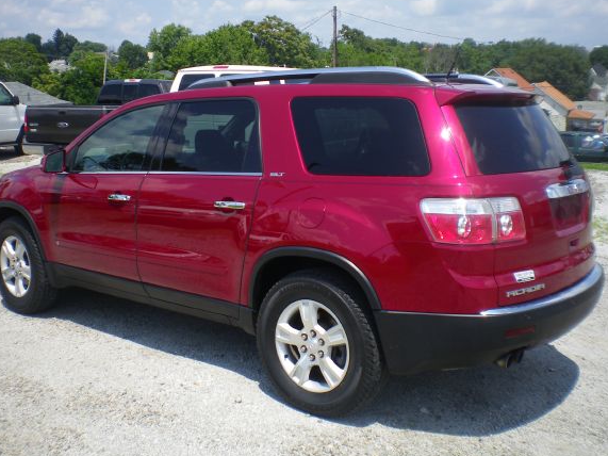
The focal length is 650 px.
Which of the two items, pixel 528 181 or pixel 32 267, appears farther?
pixel 32 267

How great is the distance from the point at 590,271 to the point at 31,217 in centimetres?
412

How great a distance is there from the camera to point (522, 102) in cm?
382

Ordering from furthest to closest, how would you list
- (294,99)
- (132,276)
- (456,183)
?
(132,276)
(294,99)
(456,183)

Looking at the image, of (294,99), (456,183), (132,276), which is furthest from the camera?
(132,276)

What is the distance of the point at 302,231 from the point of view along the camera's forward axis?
11.8ft

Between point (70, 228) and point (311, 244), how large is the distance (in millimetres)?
2299

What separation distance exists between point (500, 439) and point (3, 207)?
168 inches

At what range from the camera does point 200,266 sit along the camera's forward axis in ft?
13.7

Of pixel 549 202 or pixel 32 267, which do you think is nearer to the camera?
pixel 549 202

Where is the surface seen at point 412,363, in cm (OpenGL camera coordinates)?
(56, -70, -339)

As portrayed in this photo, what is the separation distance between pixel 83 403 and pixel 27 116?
12564mm

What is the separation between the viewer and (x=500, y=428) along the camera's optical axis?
11.8ft

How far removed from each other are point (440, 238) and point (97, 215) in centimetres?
268

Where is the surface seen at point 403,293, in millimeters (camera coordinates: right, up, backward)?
(499, -330, -3314)

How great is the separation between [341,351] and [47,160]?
298 cm

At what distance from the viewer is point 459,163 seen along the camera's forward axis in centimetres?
327

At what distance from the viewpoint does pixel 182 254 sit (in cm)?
425

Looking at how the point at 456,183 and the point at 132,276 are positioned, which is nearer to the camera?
the point at 456,183

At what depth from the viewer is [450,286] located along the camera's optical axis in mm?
3199

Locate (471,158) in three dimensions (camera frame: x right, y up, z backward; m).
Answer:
(0.85, 0.35, -3.32)

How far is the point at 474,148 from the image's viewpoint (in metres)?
3.37

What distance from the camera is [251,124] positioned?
407 cm
